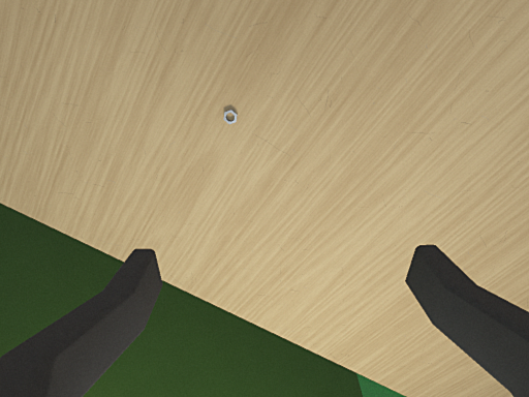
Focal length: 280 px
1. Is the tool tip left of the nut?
no
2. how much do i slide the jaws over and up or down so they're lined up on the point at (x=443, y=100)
176mm to the right and 33mm up
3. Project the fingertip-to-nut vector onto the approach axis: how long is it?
approx. 205mm
